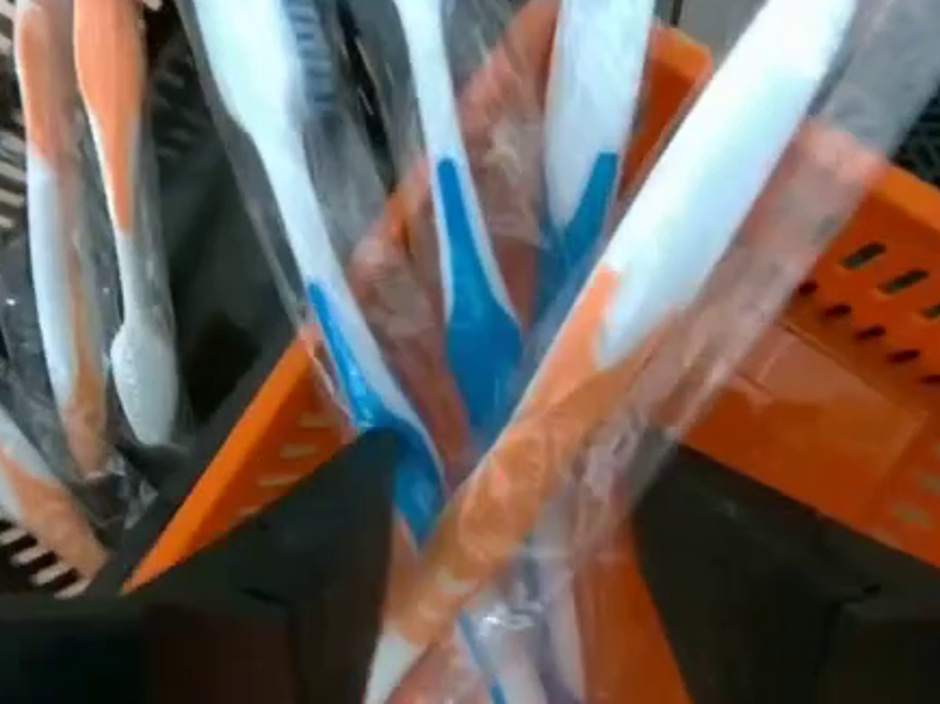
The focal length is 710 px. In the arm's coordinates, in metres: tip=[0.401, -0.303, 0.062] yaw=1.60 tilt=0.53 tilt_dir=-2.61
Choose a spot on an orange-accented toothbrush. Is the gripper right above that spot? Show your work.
Orange-accented toothbrush: at (111, 63)
Spot straight below the gripper: (506, 455)
Gap right in the picture ≈ -0.073 m
Gap up in the picture ≈ 0.071 m
Picture right, in the arm's axes = (cos(yaw), sin(yaw)) = (cos(1.60), sin(1.60)) = (-0.029, 1.000)
Picture up, in the arm's axes = (-sin(yaw), cos(yaw)) = (-1.000, -0.029)
Move = gap right × picture right + gap up × picture up = -0.073 × (-0.029, 1.000) + 0.071 × (-1.000, -0.029) = (-0.069, -0.075) m
New position = tip + move = (0.401, -0.303) + (-0.069, -0.075) = (0.332, -0.378) m
Distance to move = √((-0.069)² + (-0.075)²) = 0.102 m
Lined up (within 0.02 m)? 0.102 ≥ 0.02, so no
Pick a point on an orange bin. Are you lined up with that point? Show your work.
Orange bin: at (923, 397)
Spot straight below the gripper: (506, 455)
Gap right in the picture ≈ 0.073 m
Gap up in the picture ≈ 0.010 m
Picture right, in the arm's axes = (cos(yaw), sin(yaw)) = (cos(1.60), sin(1.60)) = (-0.029, 1.000)
Picture up, in the arm's axes = (-sin(yaw), cos(yaw)) = (-1.000, -0.029)
Move = gap right × picture right + gap up × picture up = 0.073 × (-0.029, 1.000) + 0.010 × (-1.000, -0.029) = (-0.012, 0.073) m
New position = tip + move = (0.401, -0.303) + (-0.012, 0.073) = (0.389, -0.230) m
Distance to move = √((-0.012)² + 0.073²) = 0.074 m
Lined up (within 0.02 m)? 0.074 ≥ 0.02, so no
